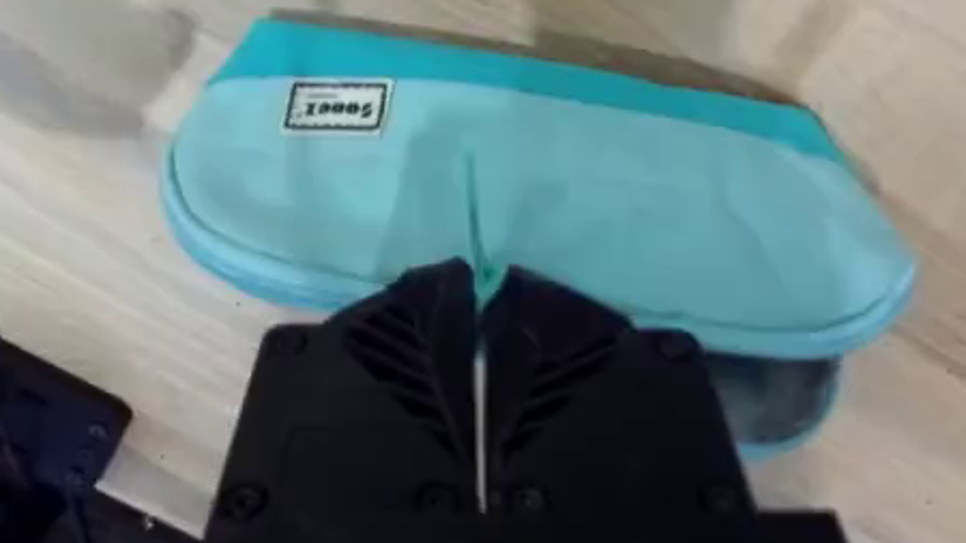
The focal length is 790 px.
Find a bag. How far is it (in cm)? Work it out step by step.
Position in the image: (640, 219)
Endpoints: (194, 100), (896, 315)
Apparent size = √((896 − 194)² + (315 − 100)²) = 734 px
Physical size ≈ 22.4 cm
Depth = focal length × physical size ÷ apparent size = 790 × 22.4 ÷ 734 = 24.1 cm
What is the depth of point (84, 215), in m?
0.337
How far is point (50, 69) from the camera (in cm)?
30.5
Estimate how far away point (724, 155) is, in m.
0.238
